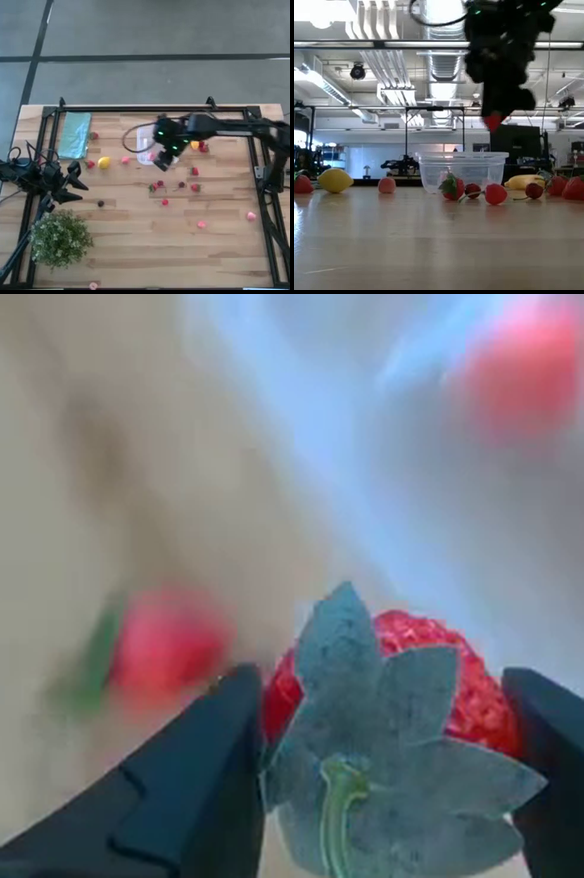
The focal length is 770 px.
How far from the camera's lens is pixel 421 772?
8.8 centimetres

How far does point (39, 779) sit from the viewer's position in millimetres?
260

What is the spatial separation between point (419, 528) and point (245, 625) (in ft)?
0.20

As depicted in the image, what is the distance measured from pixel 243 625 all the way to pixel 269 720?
0.456ft

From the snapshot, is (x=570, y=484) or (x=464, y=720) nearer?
(x=464, y=720)

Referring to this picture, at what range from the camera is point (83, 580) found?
24.9cm

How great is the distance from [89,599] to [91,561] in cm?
1.2

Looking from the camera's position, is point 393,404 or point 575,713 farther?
point 393,404

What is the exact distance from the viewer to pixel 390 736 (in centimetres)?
8.9

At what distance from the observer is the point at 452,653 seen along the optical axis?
9.0 cm

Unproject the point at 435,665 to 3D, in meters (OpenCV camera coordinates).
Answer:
(0.017, 0.009, 0.090)

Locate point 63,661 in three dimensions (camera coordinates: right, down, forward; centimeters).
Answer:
(-7.4, 2.4, 25.4)

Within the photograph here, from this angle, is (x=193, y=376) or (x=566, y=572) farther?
(x=193, y=376)

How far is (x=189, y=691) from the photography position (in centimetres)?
24.0

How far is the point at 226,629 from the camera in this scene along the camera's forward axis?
0.772 feet

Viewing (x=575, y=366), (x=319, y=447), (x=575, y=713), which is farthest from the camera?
(x=319, y=447)

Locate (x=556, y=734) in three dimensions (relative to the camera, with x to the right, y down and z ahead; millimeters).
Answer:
(29, 16, 84)

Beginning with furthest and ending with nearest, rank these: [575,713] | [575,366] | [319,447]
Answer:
[319,447] → [575,366] → [575,713]

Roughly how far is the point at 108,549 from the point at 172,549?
2.2 cm

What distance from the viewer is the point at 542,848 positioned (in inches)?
3.52

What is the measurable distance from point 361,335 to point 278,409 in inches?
1.25

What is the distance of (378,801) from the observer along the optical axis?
8.9cm

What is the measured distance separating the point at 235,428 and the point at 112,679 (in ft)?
0.29
